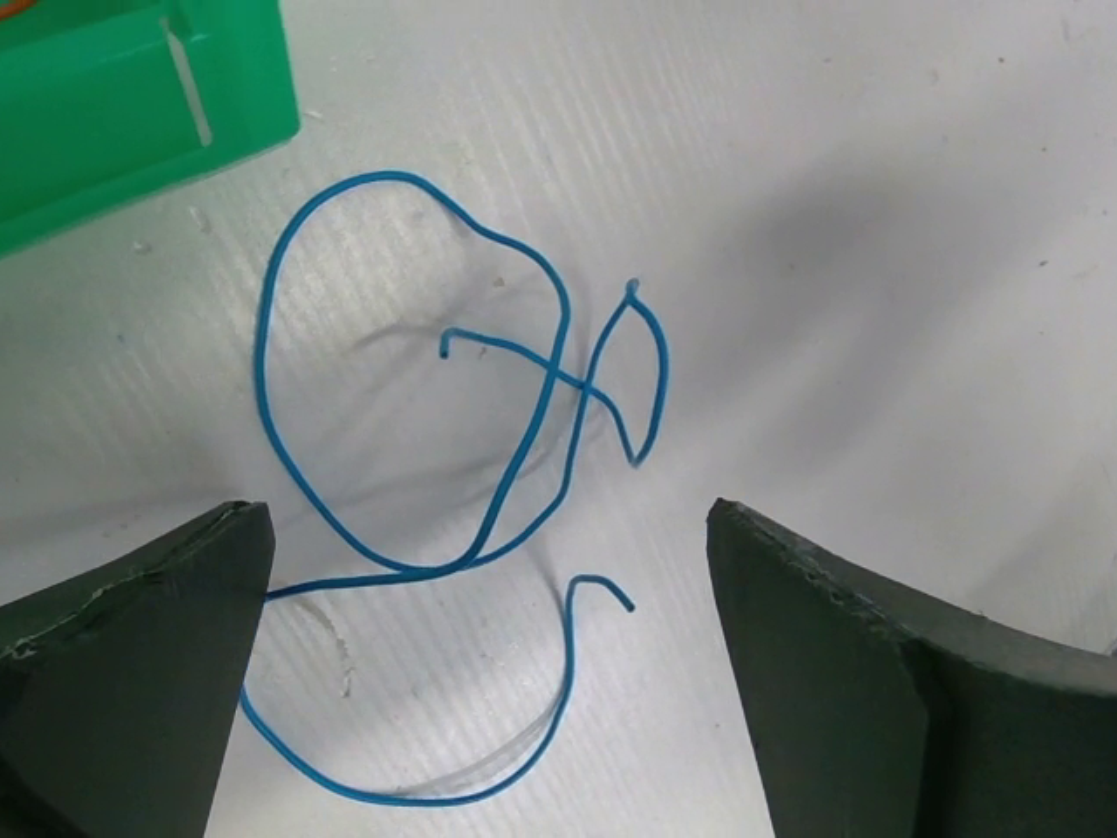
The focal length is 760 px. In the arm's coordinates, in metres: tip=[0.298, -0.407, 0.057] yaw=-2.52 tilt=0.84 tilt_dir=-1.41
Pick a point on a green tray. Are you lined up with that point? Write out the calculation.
Green tray: pixel (89, 100)
Spot straight below the gripper: (433, 490)
Error right in the picture ~ -0.065 m
Error up in the picture ~ 0.067 m
Picture right, in the arm's axes = (cos(yaw), sin(yaw)) = (cos(-2.52), sin(-2.52)) = (-0.813, -0.582)
Picture up, in the arm's axes = (-sin(yaw), cos(yaw)) = (0.582, -0.813)
Move = error right * picture right + error up * picture up = -0.065 * (-0.813, -0.582) + 0.067 * (0.582, -0.813) = (0.092, -0.017) m
Goal = tip + move = (0.298, -0.407) + (0.092, -0.017) = (0.390, -0.424) m
Length of the move = sqrt(0.092**2 + (-0.017)**2) = 0.094 m
Lined up (within 0.02 m)? 0.094 >= 0.02, so no
